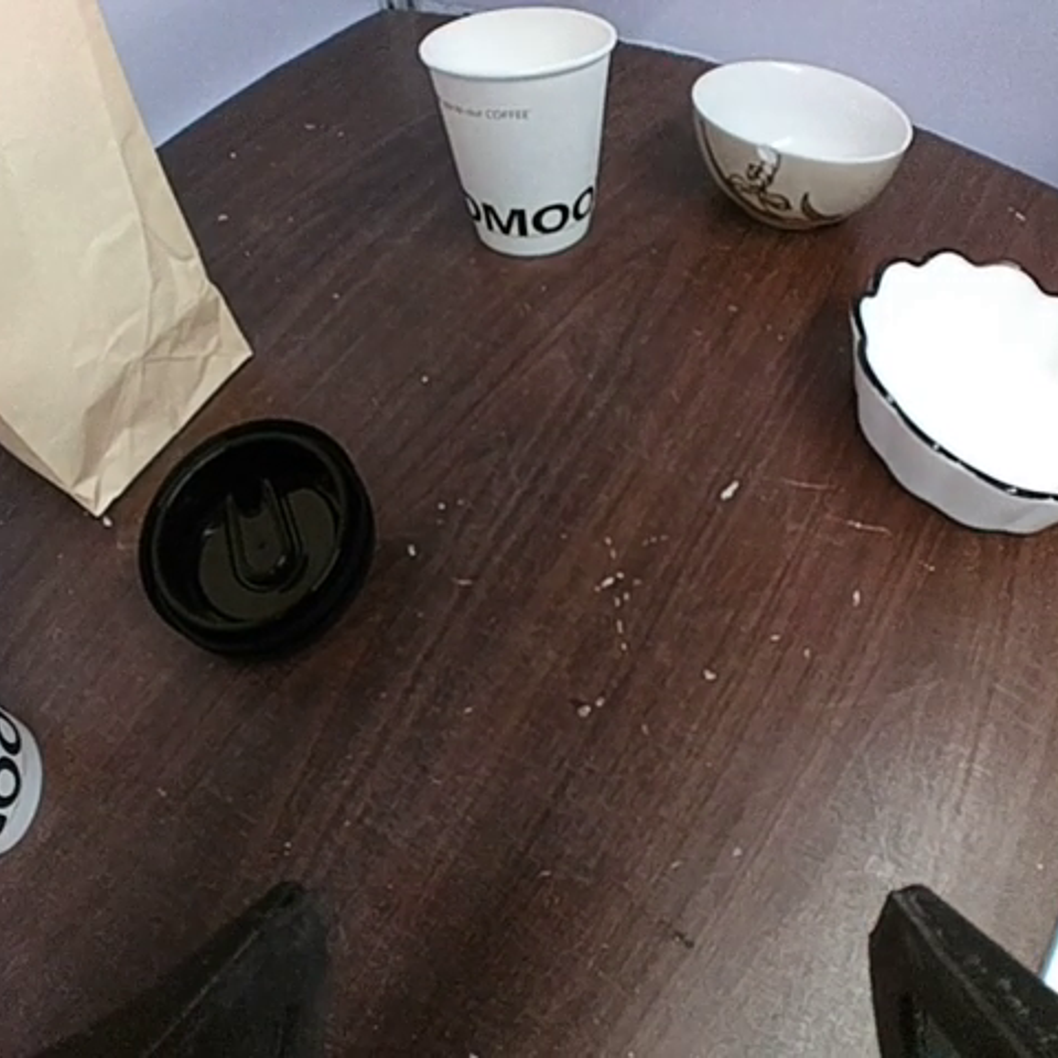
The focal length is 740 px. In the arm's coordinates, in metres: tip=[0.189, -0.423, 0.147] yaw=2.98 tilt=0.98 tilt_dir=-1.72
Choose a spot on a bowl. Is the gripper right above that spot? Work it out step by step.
Bowl: at (803, 133)
Spot straight below the gripper: (608, 950)
Error right in the image: about 0.113 m
Error up in the image: about 0.399 m
Image right, in the arm's axes = (cos(yaw), sin(yaw)) = (cos(2.98), sin(2.98)) = (-0.987, 0.161)
Image up, in the arm's axes = (-sin(yaw), cos(yaw)) = (-0.161, -0.987)
Move = error right * image right + error up * image up = 0.113 * (-0.987, 0.161) + 0.399 * (-0.161, -0.987) = (-0.176, -0.376) m
Goal = tip + move = (0.189, -0.423) + (-0.176, -0.376) = (0.013, -0.799) m
Length of the move = sqrt((-0.176)^2 + (-0.376)^2) = 0.415 m
Lined up (within 0.02 m)? 0.415 >= 0.02, so no
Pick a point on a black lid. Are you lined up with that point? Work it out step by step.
Black lid: at (258, 527)
Spot straight below the gripper: (608, 950)
Error right in the image: about -0.132 m
Error up in the image: about 0.141 m
Image right, in the arm's axes = (cos(yaw), sin(yaw)) = (cos(2.98), sin(2.98)) = (-0.987, 0.161)
Image up, in the arm's axes = (-sin(yaw), cos(yaw)) = (-0.161, -0.987)
Move = error right * image right + error up * image up = -0.132 * (-0.987, 0.161) + 0.141 * (-0.161, -0.987) = (0.108, -0.160) m
Goal = tip + move = (0.189, -0.423) + (0.108, -0.160) = (0.297, -0.583) m
Length of the move = sqrt(0.108^2 + (-0.160)^2) = 0.193 m
Lined up (within 0.02 m)? 0.193 >= 0.02, so no
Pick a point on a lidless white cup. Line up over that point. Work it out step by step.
Lidless white cup: at (519, 71)
Spot straight below the gripper: (608, 950)
Error right in the image: about -0.035 m
Error up in the image: about 0.297 m
Image right, in the arm's axes = (cos(yaw), sin(yaw)) = (cos(2.98), sin(2.98)) = (-0.987, 0.161)
Image up, in the arm's axes = (-sin(yaw), cos(yaw)) = (-0.161, -0.987)
Move = error right * image right + error up * image up = -0.035 * (-0.987, 0.161) + 0.297 * (-0.161, -0.987) = (-0.013, -0.299) m
Goal = tip + move = (0.189, -0.423) + (-0.013, -0.299) = (0.176, -0.722) m
Length of the move = sqrt((-0.013)^2 + (-0.299)^2) = 0.299 m
Lined up before the move (within 0.02 m)? 0.299 >= 0.02, so no
